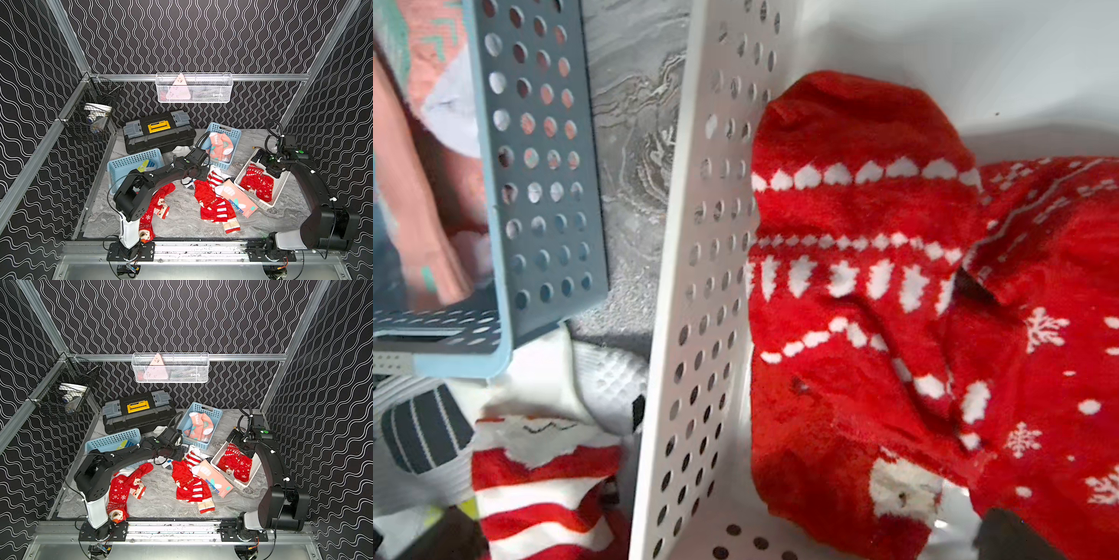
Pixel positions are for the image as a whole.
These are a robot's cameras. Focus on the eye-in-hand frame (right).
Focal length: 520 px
Along the gripper's pointing direction, the white basket at [681, 197] lies ahead of the fingertips by 4.0 inches.
The side of the gripper that the white basket at [681, 197] is on is the left.
